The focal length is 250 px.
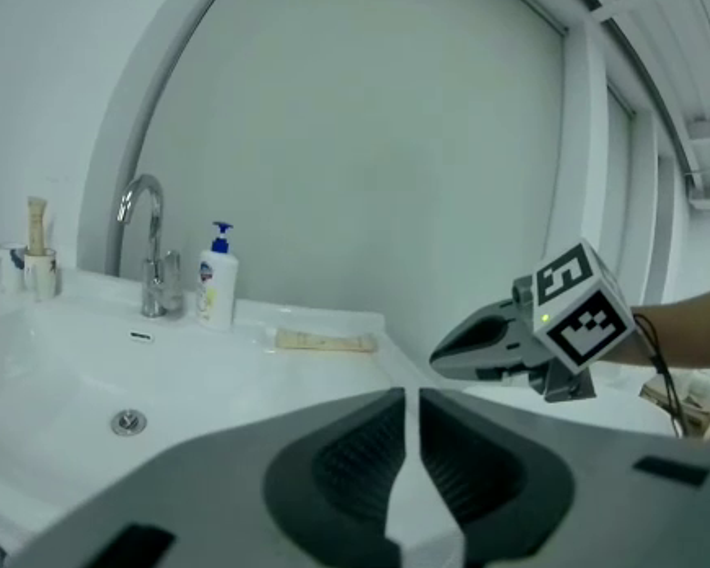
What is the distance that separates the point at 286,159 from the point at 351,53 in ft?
1.344

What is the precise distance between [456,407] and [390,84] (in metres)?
0.892

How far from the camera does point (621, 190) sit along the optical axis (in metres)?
1.039

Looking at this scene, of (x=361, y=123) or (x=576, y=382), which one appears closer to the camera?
(x=576, y=382)

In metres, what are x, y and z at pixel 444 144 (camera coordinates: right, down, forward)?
(0.290, -0.483, 0.727)

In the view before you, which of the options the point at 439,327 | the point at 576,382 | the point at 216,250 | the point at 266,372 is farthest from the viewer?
the point at 439,327

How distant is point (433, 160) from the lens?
730 mm

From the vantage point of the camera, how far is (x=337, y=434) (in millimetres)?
70

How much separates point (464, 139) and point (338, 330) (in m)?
0.770

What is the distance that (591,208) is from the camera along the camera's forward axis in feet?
2.466

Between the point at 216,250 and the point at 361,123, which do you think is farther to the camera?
the point at 361,123

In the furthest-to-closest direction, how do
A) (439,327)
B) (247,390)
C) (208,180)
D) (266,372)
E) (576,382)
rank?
1. (439,327)
2. (208,180)
3. (266,372)
4. (247,390)
5. (576,382)

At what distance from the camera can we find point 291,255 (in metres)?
0.696

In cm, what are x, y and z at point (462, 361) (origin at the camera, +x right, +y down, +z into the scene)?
(10.3, 7.9, 22.2)

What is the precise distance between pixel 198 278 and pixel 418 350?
2.294 feet

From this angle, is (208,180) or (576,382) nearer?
(576,382)

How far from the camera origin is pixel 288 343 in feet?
1.629

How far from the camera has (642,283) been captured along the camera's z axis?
1.002 m

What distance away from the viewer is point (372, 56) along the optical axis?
61.7 centimetres

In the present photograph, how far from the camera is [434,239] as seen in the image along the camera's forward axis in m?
0.783

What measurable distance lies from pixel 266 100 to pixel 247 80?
8.8 cm

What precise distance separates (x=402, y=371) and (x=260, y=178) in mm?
596

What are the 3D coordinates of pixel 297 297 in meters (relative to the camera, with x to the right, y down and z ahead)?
(-0.164, 0.040, 0.722)
